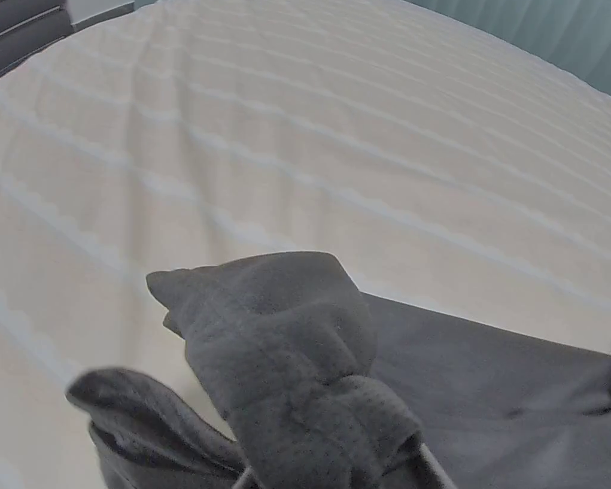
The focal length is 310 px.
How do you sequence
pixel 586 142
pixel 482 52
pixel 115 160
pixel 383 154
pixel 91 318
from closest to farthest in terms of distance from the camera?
pixel 91 318, pixel 115 160, pixel 383 154, pixel 586 142, pixel 482 52

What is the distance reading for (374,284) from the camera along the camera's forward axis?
214 mm

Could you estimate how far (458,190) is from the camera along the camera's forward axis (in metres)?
0.28

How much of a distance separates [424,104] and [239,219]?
1.020 ft

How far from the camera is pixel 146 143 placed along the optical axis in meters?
0.27

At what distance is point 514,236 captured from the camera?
0.849ft

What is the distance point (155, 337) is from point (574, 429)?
26.6 cm

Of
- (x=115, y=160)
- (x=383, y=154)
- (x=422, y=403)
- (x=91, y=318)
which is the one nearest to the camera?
(x=422, y=403)

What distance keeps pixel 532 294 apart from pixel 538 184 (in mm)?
176

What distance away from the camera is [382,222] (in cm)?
24.8

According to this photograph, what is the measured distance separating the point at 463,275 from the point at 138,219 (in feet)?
0.84

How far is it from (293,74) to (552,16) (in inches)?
53.16

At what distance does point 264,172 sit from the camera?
26.3 cm

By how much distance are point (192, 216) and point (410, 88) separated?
1.185ft

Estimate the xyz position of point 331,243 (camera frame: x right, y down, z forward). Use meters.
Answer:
(0.019, -0.001, 0.229)

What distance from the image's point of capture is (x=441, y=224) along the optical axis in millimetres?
256

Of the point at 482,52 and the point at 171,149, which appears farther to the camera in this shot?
the point at 482,52

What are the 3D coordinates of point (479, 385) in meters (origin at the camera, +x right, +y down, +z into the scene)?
(0.096, 0.081, 0.150)

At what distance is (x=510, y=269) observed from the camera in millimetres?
236

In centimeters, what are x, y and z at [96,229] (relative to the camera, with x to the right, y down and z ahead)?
(-15.8, -0.9, 21.3)

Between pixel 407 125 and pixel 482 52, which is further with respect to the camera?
pixel 482 52

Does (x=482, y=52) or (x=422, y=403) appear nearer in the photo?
(x=422, y=403)

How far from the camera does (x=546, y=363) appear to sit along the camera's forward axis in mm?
165
